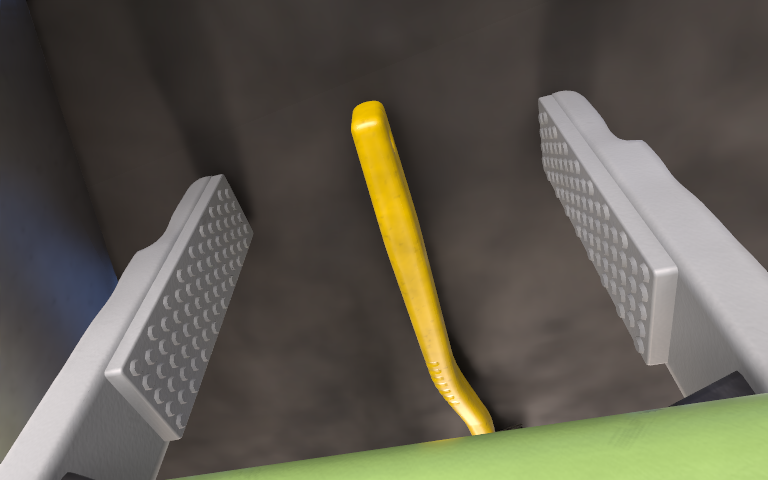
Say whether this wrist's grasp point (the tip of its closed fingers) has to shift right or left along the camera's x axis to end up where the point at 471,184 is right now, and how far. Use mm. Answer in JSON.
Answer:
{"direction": "right", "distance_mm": 26}

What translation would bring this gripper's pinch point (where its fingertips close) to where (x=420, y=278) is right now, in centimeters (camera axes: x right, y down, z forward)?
(1.1, 3.3, 0.6)

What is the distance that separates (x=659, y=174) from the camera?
91 mm

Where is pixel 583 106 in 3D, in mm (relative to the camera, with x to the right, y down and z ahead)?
(47, -31, 118)

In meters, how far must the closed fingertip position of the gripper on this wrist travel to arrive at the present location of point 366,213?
0.017

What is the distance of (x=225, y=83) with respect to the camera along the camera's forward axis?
131 millimetres

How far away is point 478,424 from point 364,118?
5.31 inches

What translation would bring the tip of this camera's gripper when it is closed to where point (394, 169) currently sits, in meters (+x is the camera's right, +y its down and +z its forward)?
(0.003, 0.003, -0.015)

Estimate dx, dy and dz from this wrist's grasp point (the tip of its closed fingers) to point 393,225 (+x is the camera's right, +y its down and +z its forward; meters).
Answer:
(0.003, 0.017, -0.006)

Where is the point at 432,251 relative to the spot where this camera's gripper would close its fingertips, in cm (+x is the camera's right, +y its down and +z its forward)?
(1.6, 2.5, 1.9)

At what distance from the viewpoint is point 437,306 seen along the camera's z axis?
161 millimetres

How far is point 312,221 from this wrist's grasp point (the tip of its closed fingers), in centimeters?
3.0

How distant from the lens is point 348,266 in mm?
168

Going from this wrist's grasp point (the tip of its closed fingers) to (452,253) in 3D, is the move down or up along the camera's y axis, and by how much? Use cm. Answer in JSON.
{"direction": "down", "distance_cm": 2.6}

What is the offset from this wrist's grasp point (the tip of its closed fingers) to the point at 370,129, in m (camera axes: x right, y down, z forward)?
(-0.003, -0.006, -0.022)

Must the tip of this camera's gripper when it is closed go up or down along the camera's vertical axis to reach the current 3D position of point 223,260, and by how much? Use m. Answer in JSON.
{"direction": "down", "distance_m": 0.027}

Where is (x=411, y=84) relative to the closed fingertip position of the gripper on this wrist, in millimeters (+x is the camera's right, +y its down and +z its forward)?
(7, -19, -14)

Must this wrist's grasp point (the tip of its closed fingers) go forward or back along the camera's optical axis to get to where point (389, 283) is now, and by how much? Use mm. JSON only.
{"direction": "forward", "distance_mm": 28}
